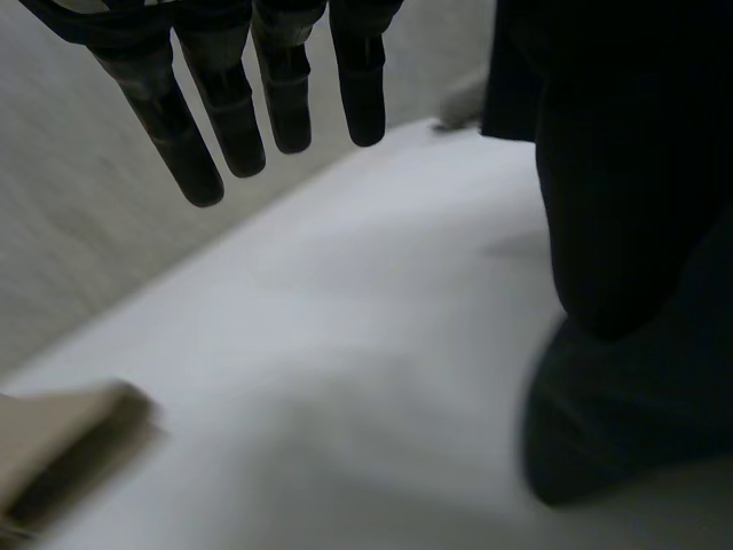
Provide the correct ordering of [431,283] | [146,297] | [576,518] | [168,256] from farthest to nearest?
[168,256] > [146,297] > [431,283] > [576,518]

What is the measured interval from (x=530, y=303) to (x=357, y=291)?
0.401ft

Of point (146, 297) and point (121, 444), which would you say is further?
point (146, 297)

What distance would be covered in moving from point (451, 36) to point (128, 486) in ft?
4.081

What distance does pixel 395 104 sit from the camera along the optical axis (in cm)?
97.9

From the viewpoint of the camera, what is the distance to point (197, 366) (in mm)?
301

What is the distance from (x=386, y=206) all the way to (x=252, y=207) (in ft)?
1.017

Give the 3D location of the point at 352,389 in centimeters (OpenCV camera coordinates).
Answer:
(-0.8, 5.4, 22.0)

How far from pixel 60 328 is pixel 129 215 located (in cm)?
15.3

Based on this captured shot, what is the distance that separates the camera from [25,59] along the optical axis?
0.475m

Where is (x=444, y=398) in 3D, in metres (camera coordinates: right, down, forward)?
(0.033, 0.051, 0.192)

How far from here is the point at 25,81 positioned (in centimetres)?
47.5

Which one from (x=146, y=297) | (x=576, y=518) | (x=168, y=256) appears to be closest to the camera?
(x=576, y=518)

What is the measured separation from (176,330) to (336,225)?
7.28 inches

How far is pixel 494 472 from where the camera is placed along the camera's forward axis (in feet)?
0.503

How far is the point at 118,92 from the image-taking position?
54.5cm

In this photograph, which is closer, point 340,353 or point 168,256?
point 340,353

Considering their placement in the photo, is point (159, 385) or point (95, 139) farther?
point (95, 139)

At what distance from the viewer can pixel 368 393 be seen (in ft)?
0.700

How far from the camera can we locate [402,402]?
0.200 m

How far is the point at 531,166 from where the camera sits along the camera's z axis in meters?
0.401

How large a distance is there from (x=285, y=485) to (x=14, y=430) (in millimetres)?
160

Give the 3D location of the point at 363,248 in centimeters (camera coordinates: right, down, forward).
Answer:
(-0.3, -2.6, 38.0)
